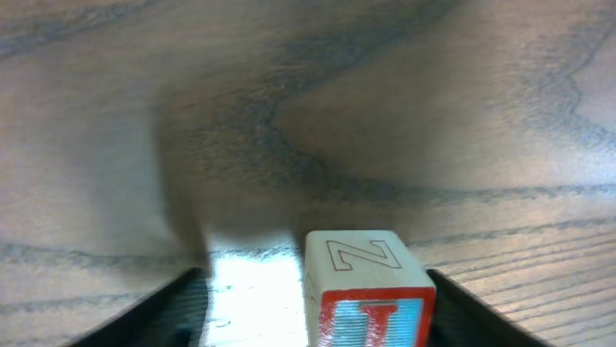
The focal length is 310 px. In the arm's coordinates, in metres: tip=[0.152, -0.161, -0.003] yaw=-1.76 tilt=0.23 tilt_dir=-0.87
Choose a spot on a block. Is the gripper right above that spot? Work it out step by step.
Block: pixel (369, 285)
Spot straight below the gripper: (303, 267)
Error right in the image ≈ 0.011 m
Error up in the image ≈ 0.014 m, ignoring height (the point only appears below the landing spot because of the viewpoint)
Image right, in the arm's axes = (cos(yaw), sin(yaw)) = (cos(-1.76), sin(-1.76)) = (-0.188, -0.982)
Image up, in the arm's axes = (-sin(yaw), cos(yaw)) = (0.982, -0.188)
Move = error right * image right + error up * image up = 0.011 * (-0.188, -0.982) + 0.014 * (0.982, -0.188) = (0.012, -0.013) m
Target = tip + move = (0.152, -0.161) + (0.012, -0.013) = (0.164, -0.174) m
Distance to move = sqrt(0.012^2 + (-0.013)^2) = 0.018 m
Lined up (within 0.02 m)? 0.018 < 0.02, so yes
